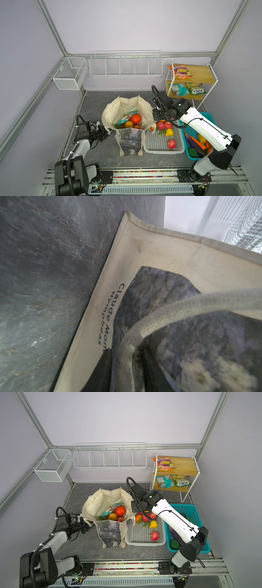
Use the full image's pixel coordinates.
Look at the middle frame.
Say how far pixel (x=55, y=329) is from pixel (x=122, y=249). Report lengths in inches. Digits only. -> 6.0
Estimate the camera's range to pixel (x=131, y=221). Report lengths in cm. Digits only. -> 20.4
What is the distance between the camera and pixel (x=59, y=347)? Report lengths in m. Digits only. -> 0.149
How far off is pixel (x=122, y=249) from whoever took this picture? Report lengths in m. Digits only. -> 0.195
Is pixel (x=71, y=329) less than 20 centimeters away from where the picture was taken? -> yes
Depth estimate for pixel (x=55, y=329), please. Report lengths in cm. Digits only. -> 13.5
